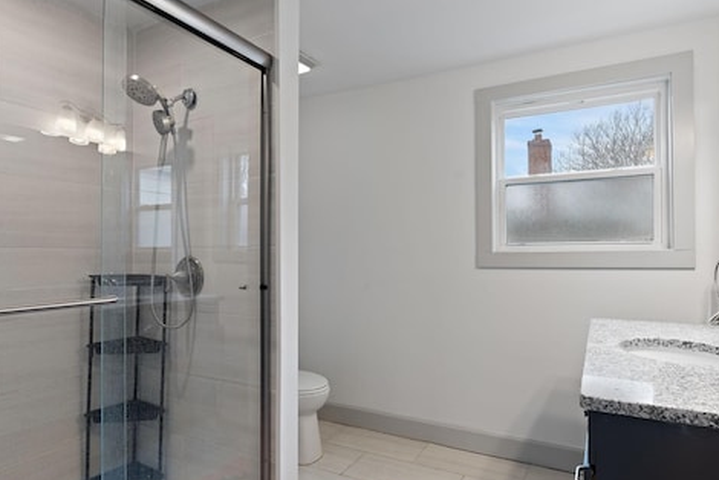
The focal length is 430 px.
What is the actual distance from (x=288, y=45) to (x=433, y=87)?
1.13m

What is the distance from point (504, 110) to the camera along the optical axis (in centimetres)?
259

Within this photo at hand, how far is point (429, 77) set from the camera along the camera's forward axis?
273 cm

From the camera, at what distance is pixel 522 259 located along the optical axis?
242cm

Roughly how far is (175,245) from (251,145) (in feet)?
1.69

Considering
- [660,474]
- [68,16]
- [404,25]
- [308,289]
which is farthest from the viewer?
[308,289]

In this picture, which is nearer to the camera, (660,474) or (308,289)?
(660,474)

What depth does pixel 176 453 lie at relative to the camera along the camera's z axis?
1.71m

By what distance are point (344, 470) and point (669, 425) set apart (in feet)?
5.96

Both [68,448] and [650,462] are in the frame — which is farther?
[68,448]

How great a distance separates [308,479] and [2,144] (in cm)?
197

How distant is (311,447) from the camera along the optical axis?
7.82 ft

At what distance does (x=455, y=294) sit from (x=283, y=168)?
133 centimetres

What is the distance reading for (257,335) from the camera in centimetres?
181

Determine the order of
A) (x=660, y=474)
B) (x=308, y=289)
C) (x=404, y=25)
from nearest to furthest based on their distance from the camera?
(x=660, y=474), (x=404, y=25), (x=308, y=289)

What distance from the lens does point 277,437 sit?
1750 mm

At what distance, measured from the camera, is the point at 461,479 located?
218cm

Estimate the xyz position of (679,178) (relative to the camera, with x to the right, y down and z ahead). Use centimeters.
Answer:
(155, -30, 211)

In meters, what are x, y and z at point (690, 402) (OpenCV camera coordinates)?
(0.67, 0.33, 0.86)

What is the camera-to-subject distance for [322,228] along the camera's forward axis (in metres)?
3.07

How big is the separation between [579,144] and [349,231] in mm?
1467

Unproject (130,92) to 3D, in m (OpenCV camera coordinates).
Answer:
(-0.81, -0.52, 1.58)

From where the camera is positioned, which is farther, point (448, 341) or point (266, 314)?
point (448, 341)
